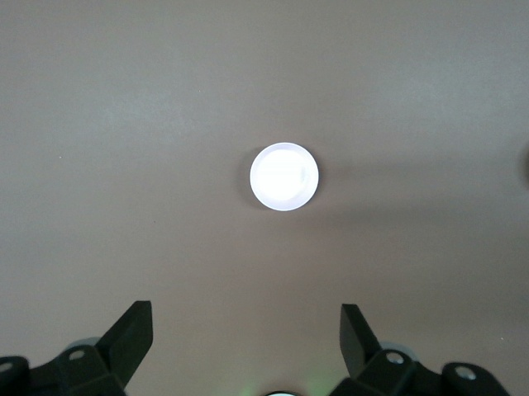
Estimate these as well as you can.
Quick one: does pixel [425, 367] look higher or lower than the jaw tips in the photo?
lower
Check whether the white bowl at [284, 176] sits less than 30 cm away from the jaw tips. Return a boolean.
false
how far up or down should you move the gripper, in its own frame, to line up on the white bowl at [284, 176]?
up by 7.0 cm
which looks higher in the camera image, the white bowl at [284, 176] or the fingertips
the white bowl at [284, 176]
